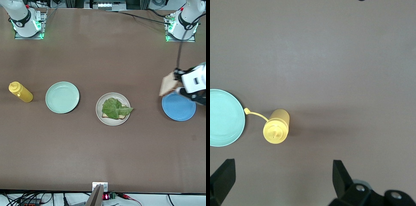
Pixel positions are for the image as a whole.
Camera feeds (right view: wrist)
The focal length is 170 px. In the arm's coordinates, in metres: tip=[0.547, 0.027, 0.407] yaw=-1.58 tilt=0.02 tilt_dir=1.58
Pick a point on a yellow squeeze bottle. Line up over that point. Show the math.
Yellow squeeze bottle: pixel (276, 128)
Spot straight below the gripper: (294, 107)
Gap right in the picture ~ -0.041 m
Gap up in the picture ~ -0.026 m
Picture right, in the arm's axes = (cos(yaw), sin(yaw)) = (cos(-1.58), sin(-1.58)) = (-0.009, -1.000)
Picture up, in the arm's axes = (-sin(yaw), cos(yaw)) = (1.000, -0.009)
Move = gap right * picture right + gap up * picture up = -0.041 * (-0.009, -1.000) + (-0.026) * (1.000, -0.009) = (-0.026, 0.041) m
New position = tip + move = (0.547, 0.027) + (-0.026, 0.041) = (0.521, 0.068) m
Length of the move = sqrt((-0.026)**2 + 0.041**2) = 0.049 m
Lined up already (within 0.02 m)? 0.049 >= 0.02, so no
